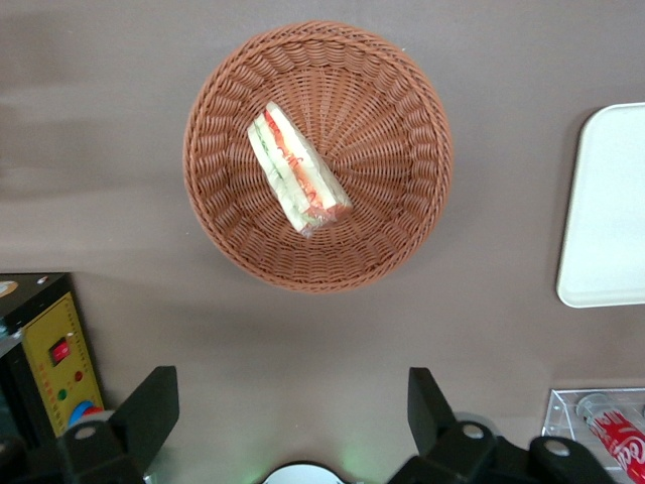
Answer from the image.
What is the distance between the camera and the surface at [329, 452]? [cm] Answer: 65.4 centimeters.
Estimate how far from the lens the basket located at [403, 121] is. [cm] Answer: 44.5 centimeters.
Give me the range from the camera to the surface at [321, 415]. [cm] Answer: 62.4 centimeters.
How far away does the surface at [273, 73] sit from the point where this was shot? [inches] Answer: 16.6 inches.
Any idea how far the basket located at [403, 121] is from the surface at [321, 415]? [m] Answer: 0.460 meters.
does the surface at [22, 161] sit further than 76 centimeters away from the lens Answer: No.
